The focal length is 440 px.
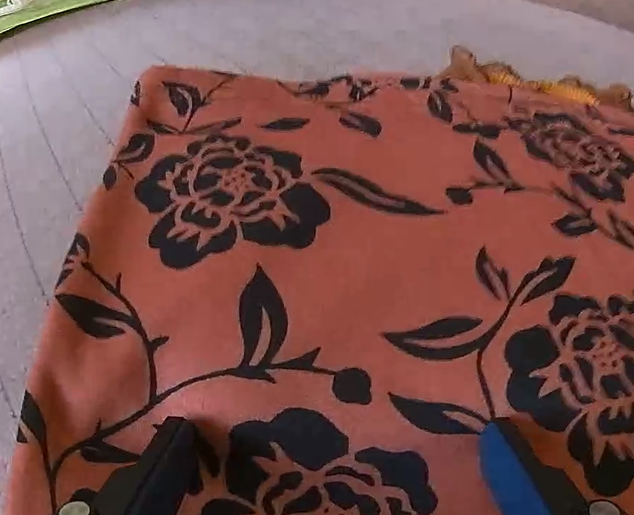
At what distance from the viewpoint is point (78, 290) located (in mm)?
138

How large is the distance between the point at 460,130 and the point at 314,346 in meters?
0.145

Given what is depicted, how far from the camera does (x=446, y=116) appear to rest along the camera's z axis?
0.223m

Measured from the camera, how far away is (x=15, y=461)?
100 millimetres

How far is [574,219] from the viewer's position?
0.566 feet

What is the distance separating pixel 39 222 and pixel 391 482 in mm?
194

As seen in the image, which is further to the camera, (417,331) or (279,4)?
(279,4)

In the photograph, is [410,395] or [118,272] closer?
[410,395]

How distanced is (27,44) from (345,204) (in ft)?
1.559

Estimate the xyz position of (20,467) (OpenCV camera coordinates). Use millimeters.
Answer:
(-89, 59, 98)

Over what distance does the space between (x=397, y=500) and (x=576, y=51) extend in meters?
0.423

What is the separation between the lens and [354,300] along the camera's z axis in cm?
14.4

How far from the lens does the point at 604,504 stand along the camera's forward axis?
64 mm

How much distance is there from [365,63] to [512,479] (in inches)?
10.76

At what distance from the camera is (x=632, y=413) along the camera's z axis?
0.368ft

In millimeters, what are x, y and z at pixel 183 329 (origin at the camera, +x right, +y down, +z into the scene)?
(-43, 22, 137)

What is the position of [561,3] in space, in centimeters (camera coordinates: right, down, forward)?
(32.9, -36.3, 47.2)

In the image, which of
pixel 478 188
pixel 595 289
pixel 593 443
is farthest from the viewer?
pixel 478 188

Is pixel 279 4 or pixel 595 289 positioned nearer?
pixel 595 289

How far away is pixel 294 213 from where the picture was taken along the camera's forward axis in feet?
0.547

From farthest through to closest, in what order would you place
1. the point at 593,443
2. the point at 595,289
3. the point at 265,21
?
the point at 265,21
the point at 595,289
the point at 593,443

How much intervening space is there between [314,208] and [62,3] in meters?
0.478

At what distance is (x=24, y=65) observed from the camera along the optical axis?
34.9 centimetres
